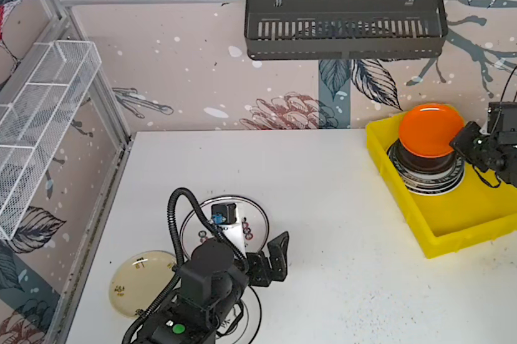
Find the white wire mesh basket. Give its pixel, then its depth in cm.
(0, 178), 74.3 cm
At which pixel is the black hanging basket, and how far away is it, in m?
(282, 25), 0.972 m
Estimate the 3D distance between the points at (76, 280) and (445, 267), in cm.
82.3
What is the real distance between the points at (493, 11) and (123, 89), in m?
0.933
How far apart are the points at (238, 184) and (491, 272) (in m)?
0.630
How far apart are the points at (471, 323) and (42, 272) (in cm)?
88.2
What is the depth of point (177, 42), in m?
1.088
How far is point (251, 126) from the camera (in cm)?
128.7
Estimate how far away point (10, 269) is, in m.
0.843
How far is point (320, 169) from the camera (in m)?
1.168
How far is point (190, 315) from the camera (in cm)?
60.9
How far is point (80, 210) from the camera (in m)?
1.144
